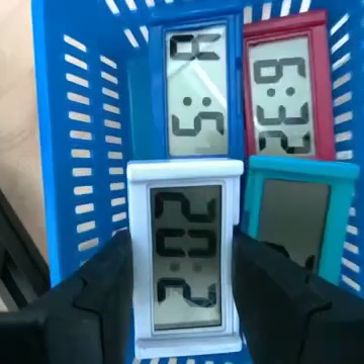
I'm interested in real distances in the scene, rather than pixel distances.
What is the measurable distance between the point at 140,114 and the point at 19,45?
87 mm

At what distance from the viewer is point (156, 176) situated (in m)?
0.100

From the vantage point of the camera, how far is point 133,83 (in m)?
0.166

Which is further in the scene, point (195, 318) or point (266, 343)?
point (195, 318)

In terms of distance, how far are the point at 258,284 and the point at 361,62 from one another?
0.089 meters

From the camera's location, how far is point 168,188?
0.103 metres

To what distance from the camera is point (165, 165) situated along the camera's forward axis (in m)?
0.101

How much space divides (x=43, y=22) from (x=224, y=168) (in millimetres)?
78

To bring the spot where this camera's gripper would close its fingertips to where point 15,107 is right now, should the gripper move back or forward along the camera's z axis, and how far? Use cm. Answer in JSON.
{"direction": "forward", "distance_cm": 7.4}

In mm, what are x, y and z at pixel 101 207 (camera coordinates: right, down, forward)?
(-35, 11, 141)

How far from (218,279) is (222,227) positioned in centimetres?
1.8

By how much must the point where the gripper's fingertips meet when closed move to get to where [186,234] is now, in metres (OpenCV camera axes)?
(0.003, -0.003, -0.004)

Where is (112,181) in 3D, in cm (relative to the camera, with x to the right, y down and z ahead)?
(-3.2, 0.0, 14.9)

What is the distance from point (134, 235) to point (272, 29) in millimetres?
89

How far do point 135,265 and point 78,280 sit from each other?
0.120 feet

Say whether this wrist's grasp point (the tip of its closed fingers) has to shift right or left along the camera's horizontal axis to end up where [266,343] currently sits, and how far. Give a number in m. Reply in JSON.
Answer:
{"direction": "right", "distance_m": 0.021}

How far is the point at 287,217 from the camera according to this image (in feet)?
0.375

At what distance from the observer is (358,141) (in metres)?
0.126

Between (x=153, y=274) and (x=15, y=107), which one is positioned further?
(x=15, y=107)

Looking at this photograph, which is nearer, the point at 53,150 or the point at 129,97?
the point at 53,150

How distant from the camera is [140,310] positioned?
106 mm

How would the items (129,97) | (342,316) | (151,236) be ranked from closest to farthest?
(342,316) → (151,236) → (129,97)

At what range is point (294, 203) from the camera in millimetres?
113

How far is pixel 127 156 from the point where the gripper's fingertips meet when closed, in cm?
6.8

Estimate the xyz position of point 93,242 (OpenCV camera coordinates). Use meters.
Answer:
(-0.037, 0.025, 0.134)

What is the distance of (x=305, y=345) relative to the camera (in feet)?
0.207

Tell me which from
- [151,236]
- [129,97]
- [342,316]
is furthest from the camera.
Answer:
[129,97]
